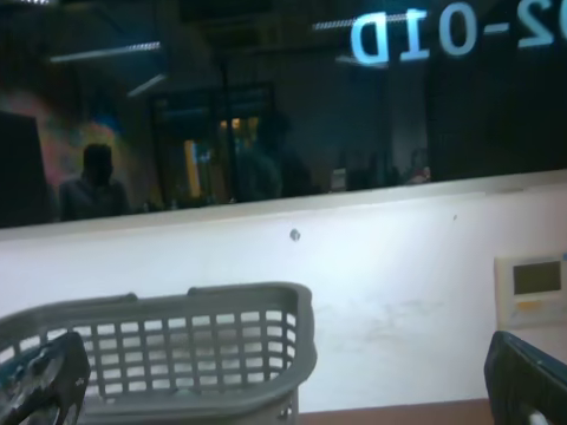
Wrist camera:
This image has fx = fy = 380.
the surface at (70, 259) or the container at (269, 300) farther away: surface at (70, 259)
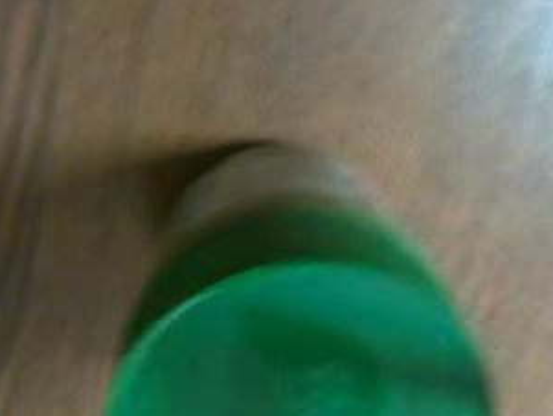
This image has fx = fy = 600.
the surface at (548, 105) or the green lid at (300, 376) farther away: surface at (548, 105)
